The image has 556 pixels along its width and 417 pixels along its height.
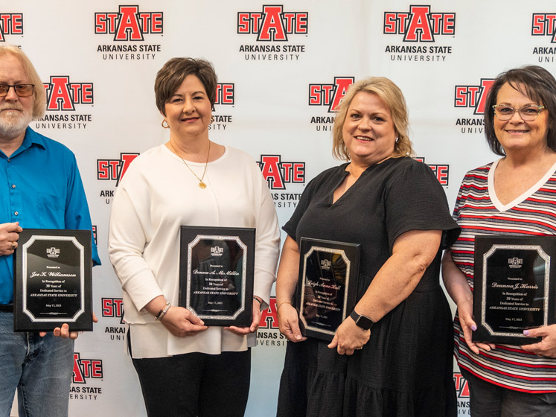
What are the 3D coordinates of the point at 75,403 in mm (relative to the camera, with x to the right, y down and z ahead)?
(-1191, 1149, 2900)

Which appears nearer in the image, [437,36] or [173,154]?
[173,154]

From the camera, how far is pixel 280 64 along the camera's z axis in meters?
2.62

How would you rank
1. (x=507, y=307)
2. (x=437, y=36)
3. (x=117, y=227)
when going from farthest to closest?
(x=437, y=36), (x=117, y=227), (x=507, y=307)

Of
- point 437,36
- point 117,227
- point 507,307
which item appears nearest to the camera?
point 507,307

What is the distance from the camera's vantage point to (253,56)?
262cm

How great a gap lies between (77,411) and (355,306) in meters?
2.14

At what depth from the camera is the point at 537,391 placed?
4.81 feet

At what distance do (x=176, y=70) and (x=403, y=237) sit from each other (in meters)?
0.98

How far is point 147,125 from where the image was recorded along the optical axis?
2.69 meters

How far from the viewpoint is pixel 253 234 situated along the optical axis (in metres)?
1.69

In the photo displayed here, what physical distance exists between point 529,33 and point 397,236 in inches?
66.9

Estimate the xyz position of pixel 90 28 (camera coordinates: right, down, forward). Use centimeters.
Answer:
(-101, -97, 266)

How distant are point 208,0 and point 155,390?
1.94 meters

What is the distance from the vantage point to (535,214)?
1463mm

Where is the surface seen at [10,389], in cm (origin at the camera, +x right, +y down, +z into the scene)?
(-91, 61, 168)

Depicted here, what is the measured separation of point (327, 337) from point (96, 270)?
5.52 ft

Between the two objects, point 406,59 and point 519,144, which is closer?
point 519,144

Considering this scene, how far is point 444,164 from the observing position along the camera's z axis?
8.72 feet

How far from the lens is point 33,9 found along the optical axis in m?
2.66

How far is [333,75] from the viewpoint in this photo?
103 inches

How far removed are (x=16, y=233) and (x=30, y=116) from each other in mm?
427

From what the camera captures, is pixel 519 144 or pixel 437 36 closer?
pixel 519 144
